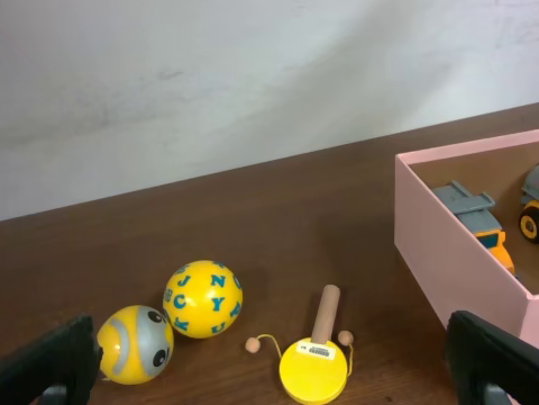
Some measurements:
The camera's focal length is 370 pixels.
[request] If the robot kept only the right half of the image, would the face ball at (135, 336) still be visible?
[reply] no
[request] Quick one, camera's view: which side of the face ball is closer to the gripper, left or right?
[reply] right
